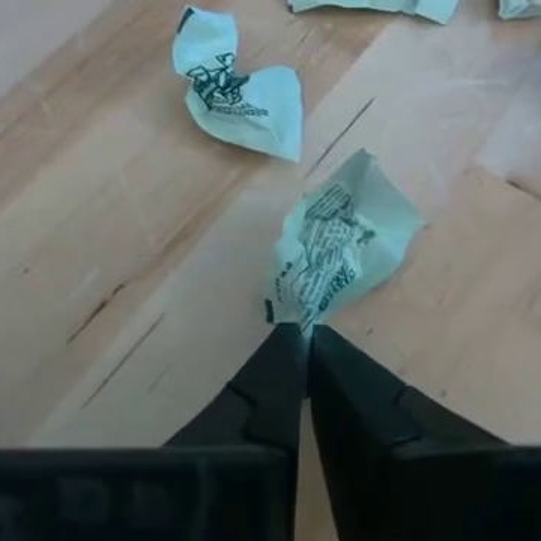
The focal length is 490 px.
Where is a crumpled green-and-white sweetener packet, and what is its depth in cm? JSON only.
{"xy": [335, 251], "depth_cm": 11.3}
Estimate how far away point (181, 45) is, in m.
0.12
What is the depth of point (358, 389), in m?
0.07
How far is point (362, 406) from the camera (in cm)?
7.0
